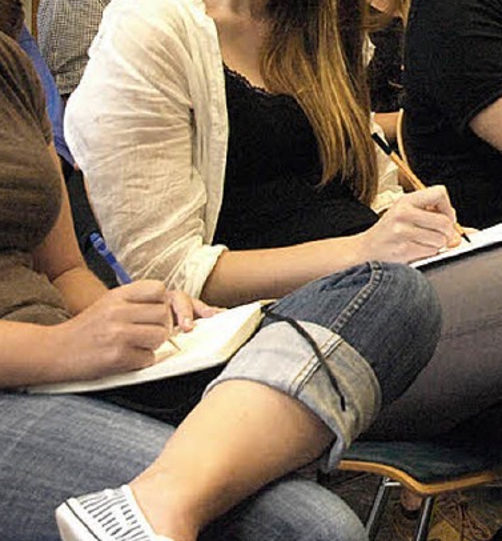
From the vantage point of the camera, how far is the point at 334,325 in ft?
4.77

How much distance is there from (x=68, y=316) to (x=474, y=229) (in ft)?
2.34

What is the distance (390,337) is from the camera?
147 cm

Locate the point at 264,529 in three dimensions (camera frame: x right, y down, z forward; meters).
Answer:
(0.01, 0.22, 1.34)

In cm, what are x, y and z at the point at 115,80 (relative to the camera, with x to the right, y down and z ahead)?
(-16, -22, 187)

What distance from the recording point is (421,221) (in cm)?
180

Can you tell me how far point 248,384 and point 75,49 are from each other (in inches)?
69.2

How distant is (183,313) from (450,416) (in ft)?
1.17

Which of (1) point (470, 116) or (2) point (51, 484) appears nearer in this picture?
(2) point (51, 484)

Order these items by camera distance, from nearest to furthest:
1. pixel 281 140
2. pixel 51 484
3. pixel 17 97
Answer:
pixel 51 484
pixel 17 97
pixel 281 140

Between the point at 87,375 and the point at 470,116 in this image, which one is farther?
the point at 470,116

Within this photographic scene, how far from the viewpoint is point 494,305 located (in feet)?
5.75

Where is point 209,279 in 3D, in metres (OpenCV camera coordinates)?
(-0.05, 0.01, 1.87)

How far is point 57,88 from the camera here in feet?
9.95

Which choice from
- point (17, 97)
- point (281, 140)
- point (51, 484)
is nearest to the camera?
point (51, 484)

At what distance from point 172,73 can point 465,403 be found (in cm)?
52

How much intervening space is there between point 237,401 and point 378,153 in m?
0.85

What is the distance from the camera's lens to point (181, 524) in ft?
4.21

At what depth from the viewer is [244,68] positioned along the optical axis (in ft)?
6.68

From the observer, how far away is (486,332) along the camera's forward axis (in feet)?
5.74

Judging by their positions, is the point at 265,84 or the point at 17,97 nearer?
the point at 17,97

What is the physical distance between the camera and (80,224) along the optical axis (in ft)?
9.06

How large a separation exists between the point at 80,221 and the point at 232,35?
32.0 inches
